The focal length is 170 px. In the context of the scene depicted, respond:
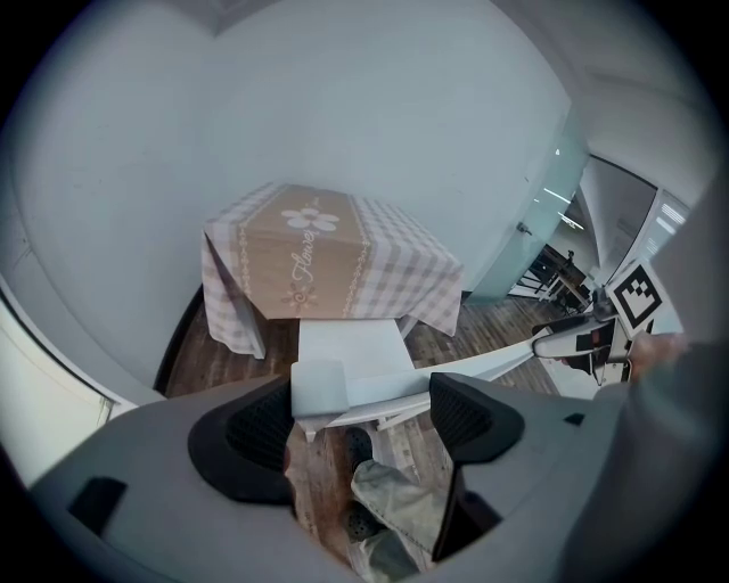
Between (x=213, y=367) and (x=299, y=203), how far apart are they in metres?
0.902

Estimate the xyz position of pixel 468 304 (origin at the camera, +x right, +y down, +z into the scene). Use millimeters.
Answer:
(1165, 145, 1812)

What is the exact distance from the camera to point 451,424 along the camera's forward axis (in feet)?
0.210

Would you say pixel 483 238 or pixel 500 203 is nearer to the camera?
pixel 500 203

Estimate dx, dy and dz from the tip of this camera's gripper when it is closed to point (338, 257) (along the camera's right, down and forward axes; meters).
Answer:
(-0.083, -0.144, 0.337)

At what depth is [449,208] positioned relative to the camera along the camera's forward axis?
3.617ft

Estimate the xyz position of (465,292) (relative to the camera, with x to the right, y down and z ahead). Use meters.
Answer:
(1.094, 0.001, 1.773)

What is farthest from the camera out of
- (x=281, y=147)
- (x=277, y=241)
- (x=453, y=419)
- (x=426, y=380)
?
(x=281, y=147)

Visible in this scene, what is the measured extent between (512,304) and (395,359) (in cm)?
276.9

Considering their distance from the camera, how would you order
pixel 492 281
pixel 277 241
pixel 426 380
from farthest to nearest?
pixel 492 281 > pixel 277 241 > pixel 426 380

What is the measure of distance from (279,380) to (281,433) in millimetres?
27

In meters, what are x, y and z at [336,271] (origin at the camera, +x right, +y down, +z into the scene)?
(-0.085, -0.057, 0.473)

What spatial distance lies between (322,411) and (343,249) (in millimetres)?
403

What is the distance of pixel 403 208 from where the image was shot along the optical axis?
1042mm

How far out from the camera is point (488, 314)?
5.905 feet

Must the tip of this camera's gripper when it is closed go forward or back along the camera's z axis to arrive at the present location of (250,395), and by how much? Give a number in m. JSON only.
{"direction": "back", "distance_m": 0.056}

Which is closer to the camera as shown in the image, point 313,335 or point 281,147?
point 313,335

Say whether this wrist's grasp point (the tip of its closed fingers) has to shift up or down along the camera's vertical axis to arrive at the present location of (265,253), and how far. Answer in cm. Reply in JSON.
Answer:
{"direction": "up", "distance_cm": 15.1}

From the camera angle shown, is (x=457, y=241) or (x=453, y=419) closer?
(x=453, y=419)

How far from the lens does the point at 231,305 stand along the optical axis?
461 millimetres

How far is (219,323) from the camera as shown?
466 millimetres

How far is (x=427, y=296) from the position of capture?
0.669 meters

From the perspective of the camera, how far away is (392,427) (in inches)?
29.12

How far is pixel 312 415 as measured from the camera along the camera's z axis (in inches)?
2.69

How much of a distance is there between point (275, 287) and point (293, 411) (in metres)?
0.459

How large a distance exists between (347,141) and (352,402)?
1061 mm

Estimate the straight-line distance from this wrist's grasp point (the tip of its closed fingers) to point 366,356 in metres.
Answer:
0.474
